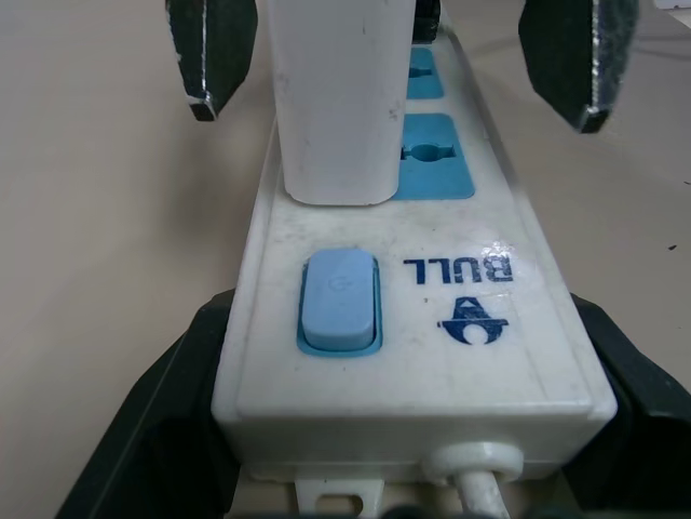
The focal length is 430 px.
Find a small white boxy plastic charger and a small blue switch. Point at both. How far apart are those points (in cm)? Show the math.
Small white boxy plastic charger: at (476, 388), depth ≈ 6.2 cm
Small blue switch: at (337, 318), depth ≈ 6.6 cm
Offset across the image ≈ 2.3 cm
Depth offset = 6.6 − 6.2 = 0.4 cm
Straight-line distance = √(offset across the image² + depth offset²) = √(2.3² + 0.4²) = 2.3 cm
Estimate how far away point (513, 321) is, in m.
0.069
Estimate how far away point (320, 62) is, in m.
0.069
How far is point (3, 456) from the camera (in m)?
0.086
